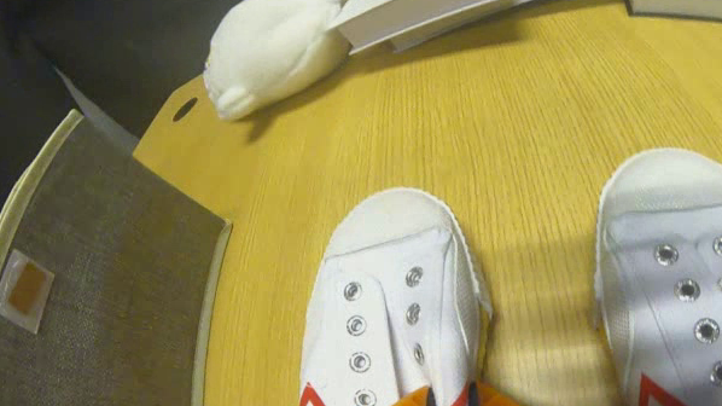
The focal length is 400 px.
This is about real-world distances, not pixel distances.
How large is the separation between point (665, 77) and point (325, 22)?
0.299 meters

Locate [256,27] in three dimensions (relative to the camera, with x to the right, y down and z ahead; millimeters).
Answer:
(-114, -200, 354)

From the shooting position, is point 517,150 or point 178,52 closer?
point 517,150

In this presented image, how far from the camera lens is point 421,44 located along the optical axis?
1.167 feet

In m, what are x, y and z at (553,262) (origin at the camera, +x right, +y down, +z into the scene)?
(0.098, 0.034, 0.183)

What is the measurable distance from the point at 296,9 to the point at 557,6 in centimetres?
25.1

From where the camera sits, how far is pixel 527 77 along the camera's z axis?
26.5 centimetres

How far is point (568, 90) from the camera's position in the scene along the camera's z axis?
0.240 meters

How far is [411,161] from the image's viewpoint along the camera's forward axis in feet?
0.895

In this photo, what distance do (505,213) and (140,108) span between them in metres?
1.005

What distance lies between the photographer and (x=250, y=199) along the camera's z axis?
1.147 feet

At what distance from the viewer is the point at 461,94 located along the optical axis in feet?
0.943

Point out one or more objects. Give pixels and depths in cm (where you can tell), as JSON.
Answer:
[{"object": "table", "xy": [539, 114], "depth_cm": 24.1}, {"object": "storage box", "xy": [91, 346]}, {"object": "plush penguin", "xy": [283, 18], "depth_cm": 34.9}]

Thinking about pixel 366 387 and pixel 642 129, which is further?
pixel 642 129

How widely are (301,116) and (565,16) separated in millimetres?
271

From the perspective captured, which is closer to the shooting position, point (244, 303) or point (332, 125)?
point (244, 303)

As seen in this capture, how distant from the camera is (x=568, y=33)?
0.274 metres

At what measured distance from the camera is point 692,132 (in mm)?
175
